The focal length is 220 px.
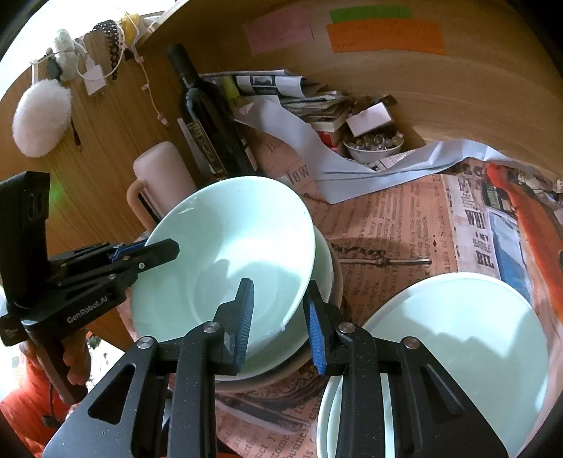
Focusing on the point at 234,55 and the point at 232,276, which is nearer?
the point at 232,276

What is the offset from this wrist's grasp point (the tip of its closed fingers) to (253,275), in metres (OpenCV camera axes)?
(-0.019, -0.004, 0.039)

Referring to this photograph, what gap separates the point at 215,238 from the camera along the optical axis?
0.192 meters

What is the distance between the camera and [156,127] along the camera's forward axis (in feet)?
1.027

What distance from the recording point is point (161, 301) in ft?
0.524

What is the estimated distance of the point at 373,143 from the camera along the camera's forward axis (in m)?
0.295

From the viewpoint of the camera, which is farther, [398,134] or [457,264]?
[398,134]

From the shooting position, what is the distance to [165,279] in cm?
17.1

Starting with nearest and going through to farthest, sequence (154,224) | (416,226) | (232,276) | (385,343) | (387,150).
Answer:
(385,343) → (232,276) → (416,226) → (387,150) → (154,224)

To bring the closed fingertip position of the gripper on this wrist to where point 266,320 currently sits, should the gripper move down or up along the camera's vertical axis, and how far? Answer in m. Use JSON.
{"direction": "down", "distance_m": 0.023}

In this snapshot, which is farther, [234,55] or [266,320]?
[234,55]

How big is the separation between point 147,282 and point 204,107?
0.234 m

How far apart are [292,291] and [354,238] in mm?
122

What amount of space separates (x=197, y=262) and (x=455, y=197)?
331 millimetres

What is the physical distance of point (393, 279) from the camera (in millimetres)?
179

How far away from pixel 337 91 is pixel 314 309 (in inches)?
14.07

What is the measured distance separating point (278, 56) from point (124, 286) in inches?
18.08

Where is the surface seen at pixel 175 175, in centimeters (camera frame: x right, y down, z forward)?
(-15.6, -9.1, 30.6)

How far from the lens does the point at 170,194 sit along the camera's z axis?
1.024ft

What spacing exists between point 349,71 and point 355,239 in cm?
30.7

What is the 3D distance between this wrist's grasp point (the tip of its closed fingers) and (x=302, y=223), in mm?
47

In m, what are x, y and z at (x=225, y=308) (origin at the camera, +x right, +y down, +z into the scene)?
(-0.022, 0.033, 0.091)

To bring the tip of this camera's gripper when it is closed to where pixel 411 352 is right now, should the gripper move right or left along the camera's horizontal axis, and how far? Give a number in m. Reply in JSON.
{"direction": "right", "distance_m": 0.048}

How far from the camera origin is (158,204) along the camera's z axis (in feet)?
1.039

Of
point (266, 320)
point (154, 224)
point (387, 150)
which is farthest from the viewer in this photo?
point (154, 224)

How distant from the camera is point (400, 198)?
253mm

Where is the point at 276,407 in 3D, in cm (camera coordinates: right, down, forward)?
(0.1, 13.0, 12.6)
